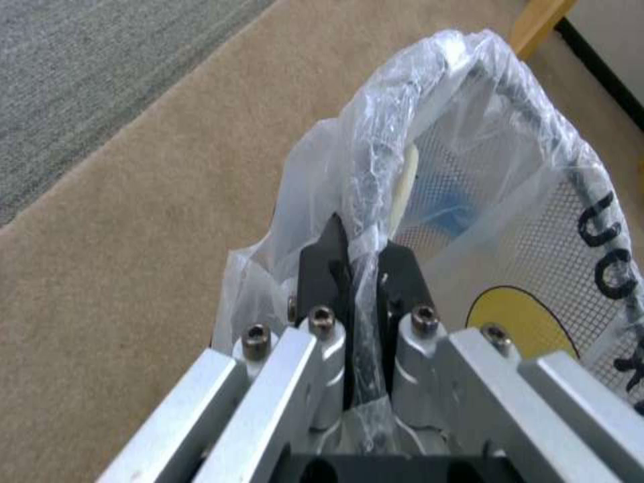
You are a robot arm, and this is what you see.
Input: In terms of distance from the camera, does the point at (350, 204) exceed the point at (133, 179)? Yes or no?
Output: No.
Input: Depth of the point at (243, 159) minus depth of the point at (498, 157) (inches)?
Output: 12.1
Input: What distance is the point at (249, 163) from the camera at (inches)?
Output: 19.8
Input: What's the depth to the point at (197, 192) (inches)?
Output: 17.8
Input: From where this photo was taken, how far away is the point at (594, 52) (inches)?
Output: 51.4
